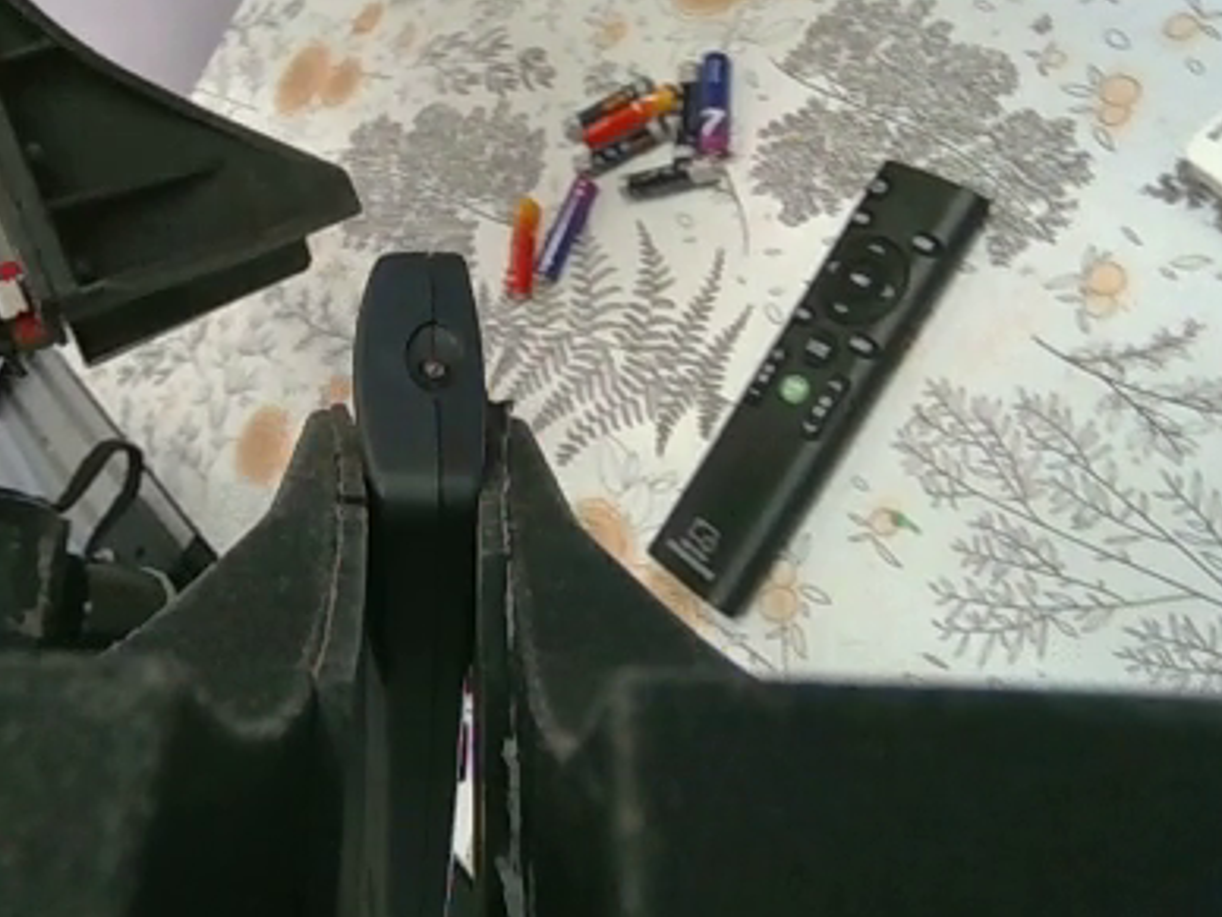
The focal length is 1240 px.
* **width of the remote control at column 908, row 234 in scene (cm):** 3.5
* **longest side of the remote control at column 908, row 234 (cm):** 14.9
